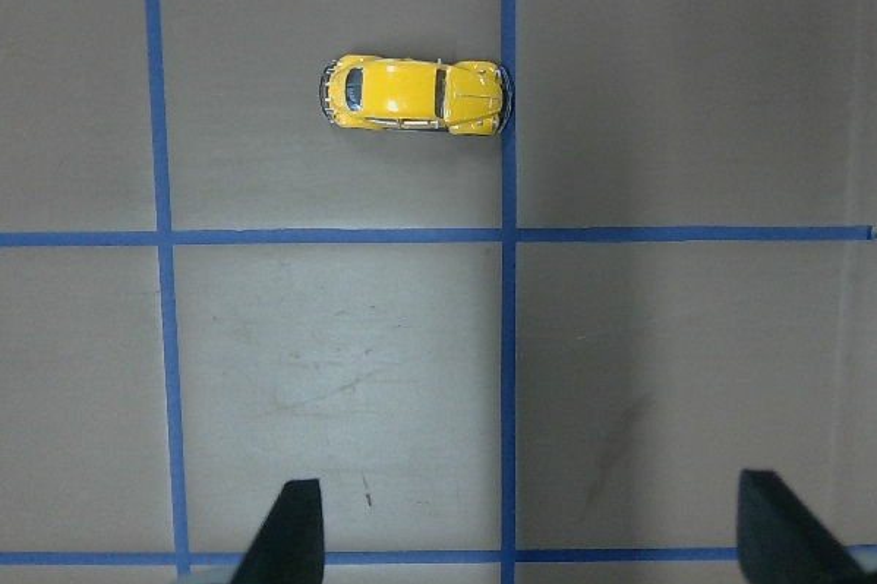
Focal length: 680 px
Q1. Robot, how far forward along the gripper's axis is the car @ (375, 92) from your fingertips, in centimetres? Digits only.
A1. 28.6

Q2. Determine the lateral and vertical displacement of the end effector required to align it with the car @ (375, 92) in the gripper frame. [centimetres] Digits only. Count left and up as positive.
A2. 7.4, 12.7

